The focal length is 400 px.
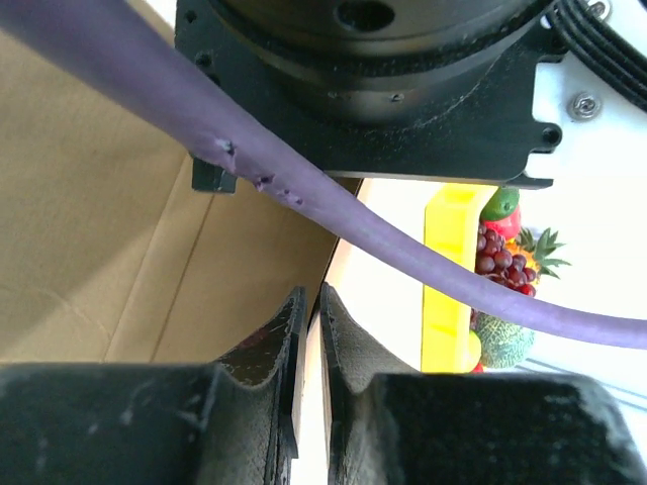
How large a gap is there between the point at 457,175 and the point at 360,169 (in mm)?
21

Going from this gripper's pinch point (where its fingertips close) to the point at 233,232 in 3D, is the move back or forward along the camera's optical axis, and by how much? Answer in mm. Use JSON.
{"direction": "forward", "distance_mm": 58}

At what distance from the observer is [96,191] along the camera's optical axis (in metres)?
0.162

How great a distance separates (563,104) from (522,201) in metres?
0.627

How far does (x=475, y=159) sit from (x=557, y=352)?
0.817 m

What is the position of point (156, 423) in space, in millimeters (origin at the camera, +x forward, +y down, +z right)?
(31, 14, -13)

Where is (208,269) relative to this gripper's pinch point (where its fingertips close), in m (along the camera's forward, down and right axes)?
(0.057, -0.008, -0.056)

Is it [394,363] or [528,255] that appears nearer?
[394,363]

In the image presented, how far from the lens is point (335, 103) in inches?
2.75

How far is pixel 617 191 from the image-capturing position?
55.5 centimetres

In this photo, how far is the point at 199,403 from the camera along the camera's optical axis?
32 mm

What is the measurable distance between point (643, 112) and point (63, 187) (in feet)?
0.590

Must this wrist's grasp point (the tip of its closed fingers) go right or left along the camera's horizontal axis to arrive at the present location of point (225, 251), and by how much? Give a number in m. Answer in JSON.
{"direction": "left", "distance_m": 0.047}

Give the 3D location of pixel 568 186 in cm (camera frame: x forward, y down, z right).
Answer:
(58.9, -8.9, 36.8)

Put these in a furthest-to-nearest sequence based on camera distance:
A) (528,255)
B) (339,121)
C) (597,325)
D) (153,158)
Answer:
(528,255) → (153,158) → (597,325) → (339,121)

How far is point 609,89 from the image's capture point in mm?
80

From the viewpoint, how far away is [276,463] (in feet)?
0.212

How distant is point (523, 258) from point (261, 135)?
0.532 meters

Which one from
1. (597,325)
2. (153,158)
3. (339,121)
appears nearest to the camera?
(339,121)

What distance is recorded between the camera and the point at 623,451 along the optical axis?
30mm

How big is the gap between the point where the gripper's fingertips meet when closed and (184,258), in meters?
0.084

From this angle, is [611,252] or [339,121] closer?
[339,121]

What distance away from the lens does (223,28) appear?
0.305 feet

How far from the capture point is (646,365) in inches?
25.92

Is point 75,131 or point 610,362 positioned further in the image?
point 610,362

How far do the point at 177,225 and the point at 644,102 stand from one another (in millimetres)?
178

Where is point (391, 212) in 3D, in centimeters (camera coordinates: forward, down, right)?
(37.9, -3.2, 6.5)
